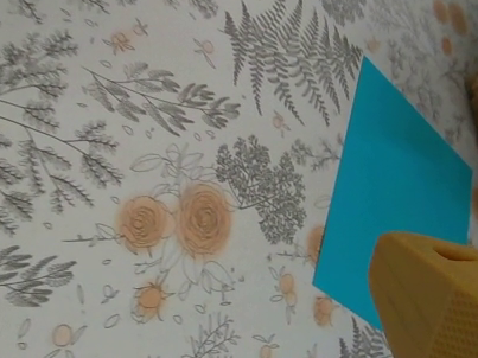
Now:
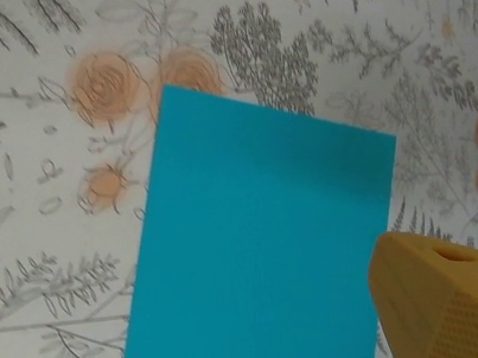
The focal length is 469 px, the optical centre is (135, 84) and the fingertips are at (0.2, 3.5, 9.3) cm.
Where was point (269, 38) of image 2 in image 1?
[261, 161]
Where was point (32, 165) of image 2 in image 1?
[96, 290]
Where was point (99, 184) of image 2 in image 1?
[145, 298]
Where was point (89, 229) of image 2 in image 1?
[141, 336]
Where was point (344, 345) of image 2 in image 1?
out of view
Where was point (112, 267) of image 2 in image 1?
out of view
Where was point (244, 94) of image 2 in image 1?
[247, 209]
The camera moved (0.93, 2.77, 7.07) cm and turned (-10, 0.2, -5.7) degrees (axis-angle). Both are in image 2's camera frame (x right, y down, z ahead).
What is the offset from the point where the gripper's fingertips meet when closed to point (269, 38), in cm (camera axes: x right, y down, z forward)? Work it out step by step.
Same point in image 1: (261, 161)
Lens distortion: small
Without the rotation = (261, 161) rotated by (10, -0.2, 5.7) degrees = (253, 90)
Parallax in y = 90 − 38 = 52 px
Pixels from centre = 90 − 84 = 6 px
Depth = (focal length × move down − pixels from centre × move ahead) ÷ parallax = (469 × 2.77 − 6 × 7.07) ÷ 52 = (1299.13 − 42.42) ÷ 52 = 1256.71 ÷ 52 = 24.2 cm
Right of the camera = (x − centre x) × depth ÷ focal length = (269 − 135) × 24.2 ÷ 469 = 6.9 cm
Down from the camera = (y − centre y) × depth ÷ focal length = (38 − 84) × 24.2 ÷ 469 = -2.4 cm
Offset = (right, down, depth) − fingertips = (6.9, -2.4, 24.2) − (0.2, 3.5, 9.3) = (6.7, -5.9, 14.9) cm
Between the fingers? no
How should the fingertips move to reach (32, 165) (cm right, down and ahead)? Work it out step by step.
Same point in image 1: (96, 290)
Lens distortion: small
Without the rotation = (96, 290) rotated by (10, -0.2, 5.7) degrees = (81, 194)
Parallax in x = 81 − 32 = 49 px
Pixels from centre = 81 − 135 = -54 px
Depth = (focal length × move right − pixels from centre × move ahead) ÷ parallax = (469 × 0.93 − (-54) × 7.07) ÷ 49 = (436.17 − (-381.78)) ÷ 49 = 817.95 ÷ 49 = 16.7 cm
Right of the camera = (x − centre x) × depth ÷ focal length = (32 − 135) × 16.7 ÷ 469 = -3.7 cm
Down from the camera = (y − centre y) × depth ÷ focal length = (165 − 84) × 16.7 ÷ 469 = 2.9 cm
Offset = (right, down, depth) − fingertips = (-3.7, 2.9, 16.7) − (0.2, 3.5, 9.3) = (-3.9, -0.6, 7.4) cm
Between the fingers? no
